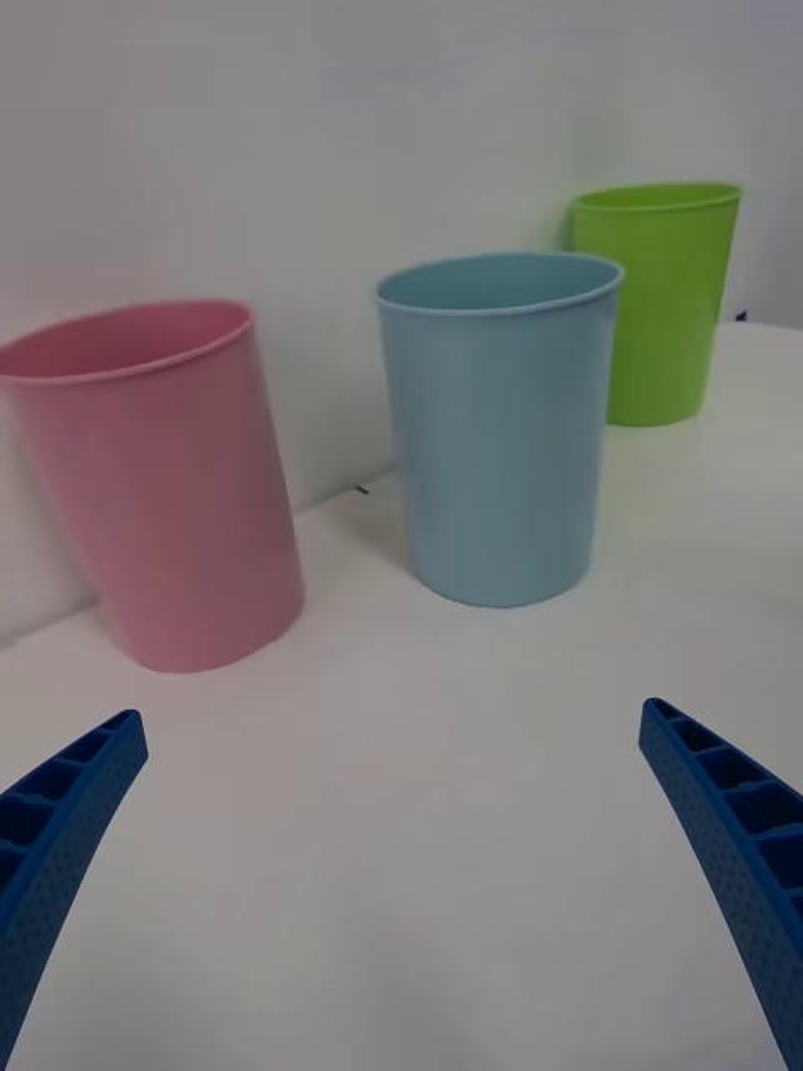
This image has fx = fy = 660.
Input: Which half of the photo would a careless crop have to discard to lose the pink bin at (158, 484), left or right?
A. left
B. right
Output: A
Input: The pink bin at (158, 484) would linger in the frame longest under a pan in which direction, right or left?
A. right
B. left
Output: B
